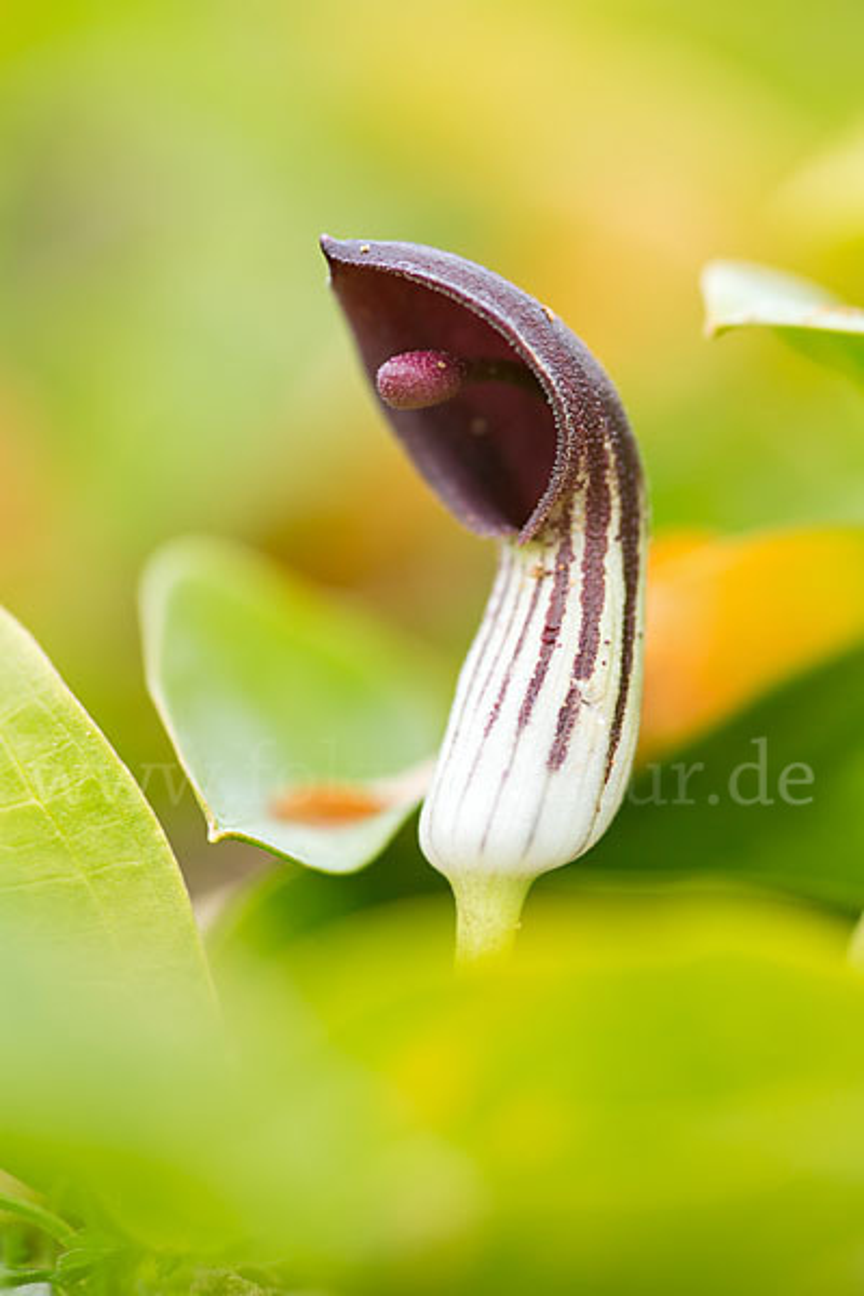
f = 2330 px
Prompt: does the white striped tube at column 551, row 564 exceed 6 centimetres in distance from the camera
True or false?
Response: True.

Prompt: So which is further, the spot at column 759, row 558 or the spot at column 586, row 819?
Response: The spot at column 759, row 558 lies farther out.

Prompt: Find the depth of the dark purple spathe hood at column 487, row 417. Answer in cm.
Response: About 14.2 centimetres from the camera.

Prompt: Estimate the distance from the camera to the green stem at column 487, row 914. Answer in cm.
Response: It's 13.1 centimetres away.

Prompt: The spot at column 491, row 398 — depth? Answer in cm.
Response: The camera is 14.1 centimetres from the spot at column 491, row 398.

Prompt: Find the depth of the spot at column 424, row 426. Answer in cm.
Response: Estimated at 14.3 centimetres.

